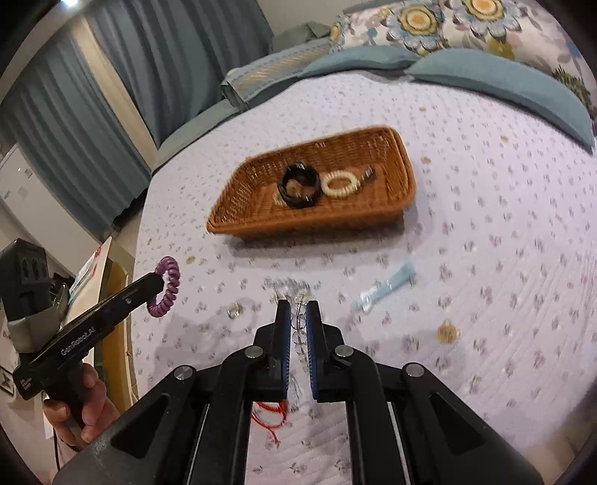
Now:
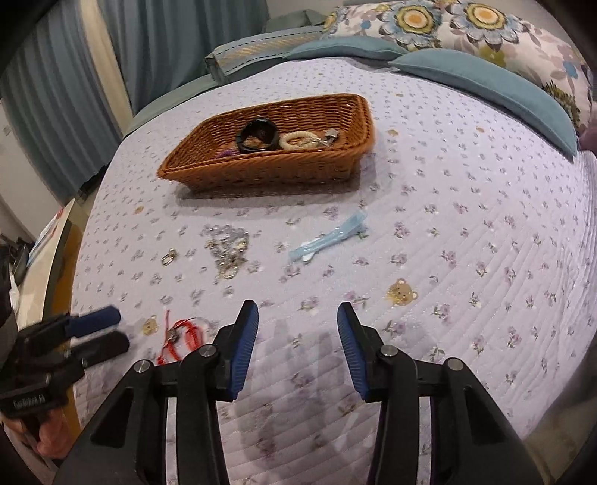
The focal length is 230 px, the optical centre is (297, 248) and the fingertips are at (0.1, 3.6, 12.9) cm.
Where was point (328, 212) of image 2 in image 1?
[380, 260]
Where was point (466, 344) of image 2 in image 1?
[499, 370]
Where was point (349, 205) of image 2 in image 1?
[398, 251]
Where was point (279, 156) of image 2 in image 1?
[332, 214]
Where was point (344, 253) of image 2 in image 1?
[398, 301]
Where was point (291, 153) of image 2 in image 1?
[341, 209]
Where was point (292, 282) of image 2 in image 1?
[355, 330]
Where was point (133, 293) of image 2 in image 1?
[204, 345]
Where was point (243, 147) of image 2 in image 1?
[287, 196]
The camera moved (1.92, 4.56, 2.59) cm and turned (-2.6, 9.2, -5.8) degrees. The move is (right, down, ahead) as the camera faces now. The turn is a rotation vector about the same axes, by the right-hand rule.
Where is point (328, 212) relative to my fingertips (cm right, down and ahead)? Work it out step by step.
Same point in image 1: (380, 260)
Lens distortion: small
Corrected for the turn = (380, 260) rotated by (2.6, -9.2, 5.8) degrees = (339, 255)
Parallax in y = 255 - 212 = 43 px
Pixels from centre = 255 - 248 = 7 px
Depth = (focal length * move down - pixels from centre * move ahead) / parallax = (230 * 4.56 - 7 * 2.59) / 43 = (1048.8 - 18.13) / 43 = 1030.67 / 43 = 24.0 cm
Right of the camera = (x - centre x) * depth / focal length = (328 - 297) * 24.0 / 230 = 3.2 cm
Down from the camera = (y - centre y) * depth / focal length = (212 - 248) * 24.0 / 230 = -3.8 cm
Offset = (right, down, depth) - fingertips = (3.2, -3.8, 24.0) - (0.1, 3.6, 12.9) = (3.1, -7.4, 11.1) cm
Is that point where the fingertips would close? no
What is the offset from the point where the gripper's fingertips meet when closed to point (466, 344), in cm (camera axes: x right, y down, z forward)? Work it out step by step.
Same point in image 1: (499, 370)
Lens distortion: too large to triangulate
Depth by eye ≈ 12.2 cm
Right of the camera ≈ 12.4 cm
Down from the camera ≈ 7.0 cm
Offset = (right, down, depth) - fingertips = (12.4, 7.0, 12.2) - (0.1, 3.6, 12.9) = (12.3, 3.4, -0.7) cm
Is that point where the fingertips would close? no
